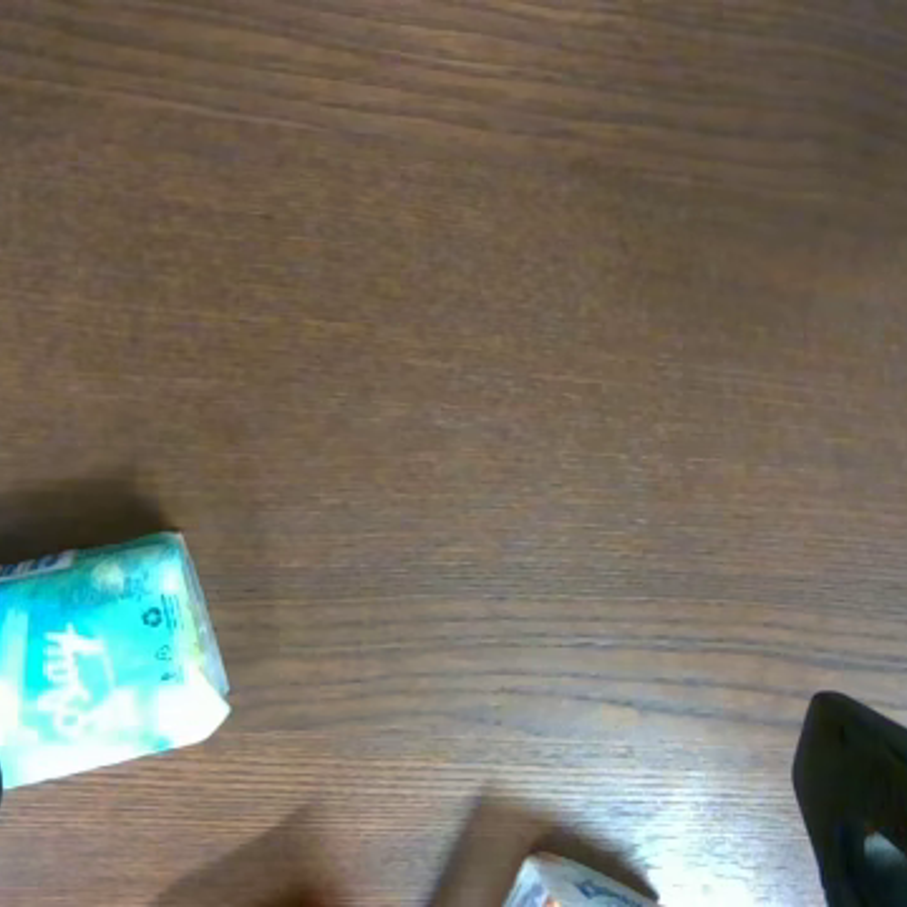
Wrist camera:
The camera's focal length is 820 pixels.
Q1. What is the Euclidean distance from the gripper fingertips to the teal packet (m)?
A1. I'd put it at 0.130 metres.

